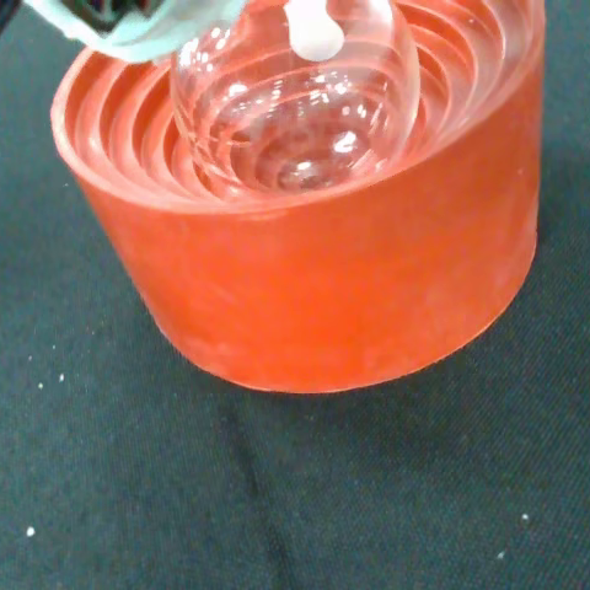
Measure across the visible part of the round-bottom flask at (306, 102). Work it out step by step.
True size ≈ 4.8 cm
Edge pixels: (173, 102), (418, 102)
Size in pixels = 418 − 173 = 245 px
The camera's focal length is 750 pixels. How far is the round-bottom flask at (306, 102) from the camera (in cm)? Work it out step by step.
Distance = focal length × true size / size in pixels = 750 × 4.8 / 245 = 14.7 cm
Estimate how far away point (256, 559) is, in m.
0.129
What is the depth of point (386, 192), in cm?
11.5
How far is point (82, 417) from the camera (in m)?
0.159
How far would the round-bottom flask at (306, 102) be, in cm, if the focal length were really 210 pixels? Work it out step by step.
Distance = focal length × true size / size in pixels = 210 × 4.8 / 245 = 4.1 cm
